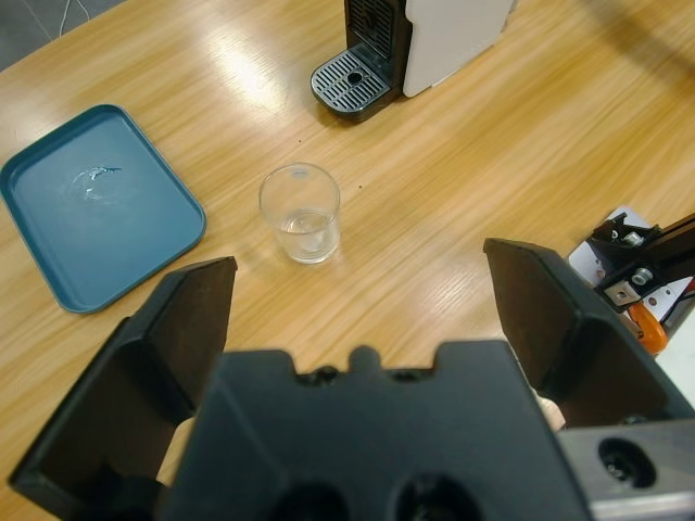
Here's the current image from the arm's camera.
- Work out how far point [348, 72] is from the camera's viewpoint. [meters] Leave out the unit.
= 0.398
- Give me the range from the camera to point [114, 147]. [meters] Leave out the unit.
= 0.390
- From the camera's point of view, is point [86, 445] more than 0.09m away? Reply YES or NO.
= NO
- What distance separates point [260, 139] from the camera in meters? Leave out the unit.
= 0.399
- 0.2m: is point [298, 195] farther than that from the camera? Reply YES or NO.
= YES
- Find the distance between point [331, 332] and point [348, 72]. [meters] Leave out the unit.
= 0.319
- How far into the scene is point [331, 332], counting from the camera in meters? Leave out the unit.
= 0.335
- Quick check: how far is point [86, 445] from point [114, 147] in meters? Leave out the unit.
= 0.455
